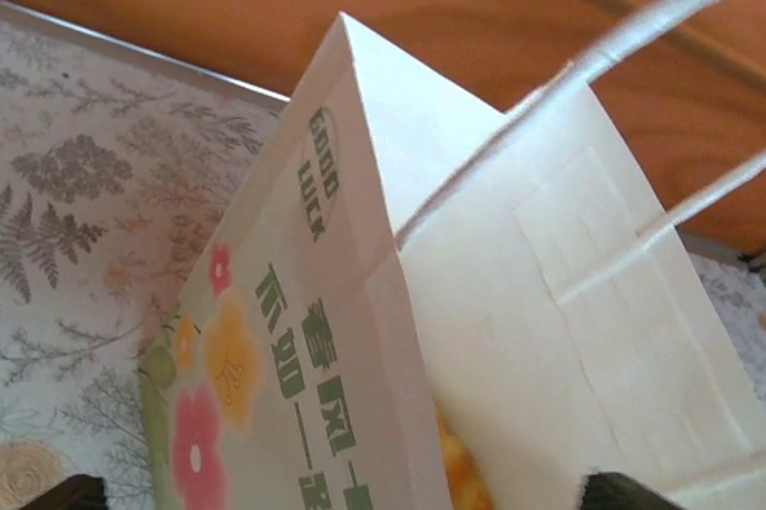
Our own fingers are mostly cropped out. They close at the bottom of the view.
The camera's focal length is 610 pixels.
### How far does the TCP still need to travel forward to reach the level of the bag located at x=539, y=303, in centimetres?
14.2 centimeters

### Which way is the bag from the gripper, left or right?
right

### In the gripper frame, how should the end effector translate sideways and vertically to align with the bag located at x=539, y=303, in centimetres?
right 7.9 centimeters, down 3.7 centimeters

